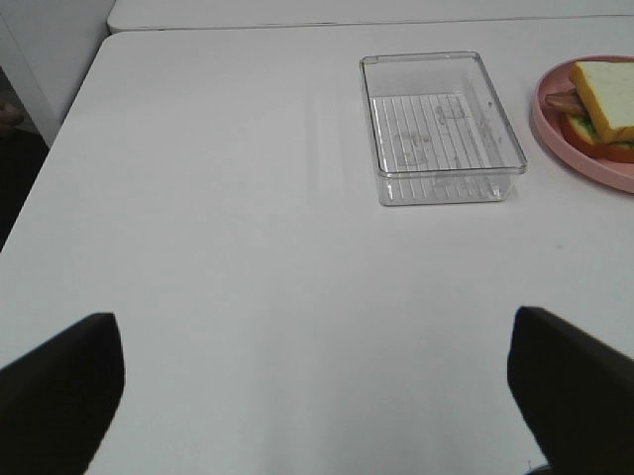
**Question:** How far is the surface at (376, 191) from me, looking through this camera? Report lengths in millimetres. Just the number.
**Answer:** 485

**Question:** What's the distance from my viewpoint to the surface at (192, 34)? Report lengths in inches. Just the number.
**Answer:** 26.6

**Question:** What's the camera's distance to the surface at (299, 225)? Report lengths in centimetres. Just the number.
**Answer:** 45.7

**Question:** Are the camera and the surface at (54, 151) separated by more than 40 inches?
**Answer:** no

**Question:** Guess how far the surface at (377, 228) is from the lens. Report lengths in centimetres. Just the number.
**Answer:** 45.4

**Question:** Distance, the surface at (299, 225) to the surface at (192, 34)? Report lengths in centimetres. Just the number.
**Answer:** 37.3

